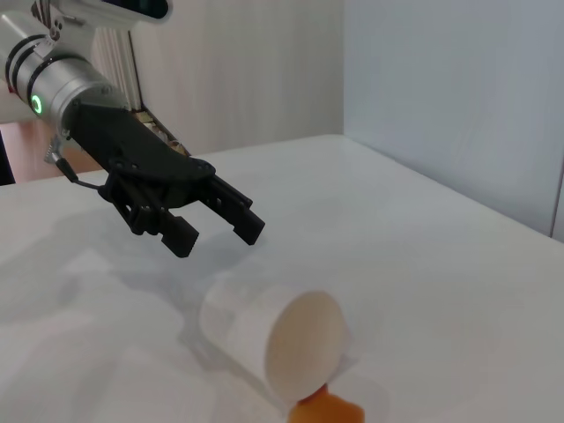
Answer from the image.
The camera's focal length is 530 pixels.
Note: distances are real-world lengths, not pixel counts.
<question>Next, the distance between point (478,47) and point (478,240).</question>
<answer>19.4 cm</answer>
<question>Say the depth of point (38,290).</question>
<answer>46.7 cm</answer>
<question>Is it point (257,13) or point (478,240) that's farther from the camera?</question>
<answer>Point (257,13)</answer>
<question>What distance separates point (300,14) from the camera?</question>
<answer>102.6 cm</answer>
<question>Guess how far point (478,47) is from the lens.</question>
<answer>53.8 cm</answer>
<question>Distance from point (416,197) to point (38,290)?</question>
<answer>39.7 cm</answer>
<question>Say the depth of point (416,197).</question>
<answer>60.6 cm</answer>
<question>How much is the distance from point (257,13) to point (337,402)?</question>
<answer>105.7 cm</answer>
